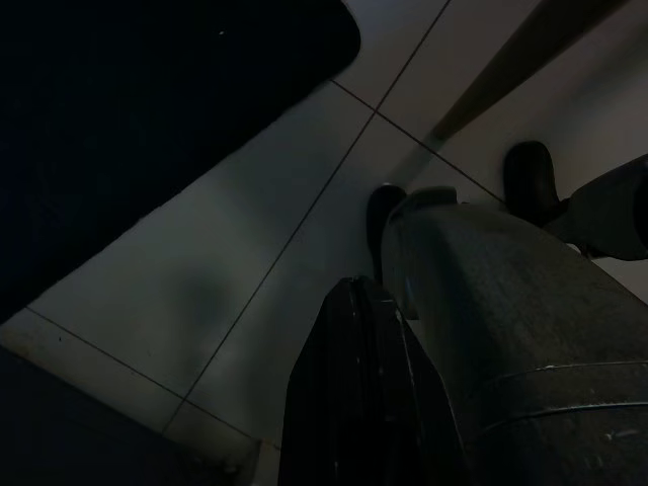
> Which is closest to the camera between point (x=615, y=192) and point (x=415, y=25)? Tell me briefly.
Point (x=615, y=192) is nearer the lens.
> Along the viewing direction, how far away is point (x=380, y=81)? (Unit: meters) A rough figure will do. Tell me briefly.
That's 0.60 metres.
> Distance of point (x=430, y=36) from the lens? (Unit: meters) A rough figure will do. Tell me briefly.
Looks like 0.58 metres.
> farther from camera: point (x=170, y=185) or point (x=428, y=423)? Tell me briefly.
The more distant is point (x=170, y=185).
> From the camera, how far is point (x=511, y=353)? (Unit: meters) A rough figure will do. Tell me briefly.
Its depth is about 0.13 metres.
> Roughly how far is point (x=511, y=353) from point (x=615, y=192) in the actual scene? (Unit: meters) A rough figure will do. Tell me briefly.
That's roughly 0.36 metres.
> Quick check: how far is point (x=380, y=81) from point (x=430, y=36)? (Unit: meters) A rough figure will do. Tell me briefly.
Best guess: 0.09 metres.
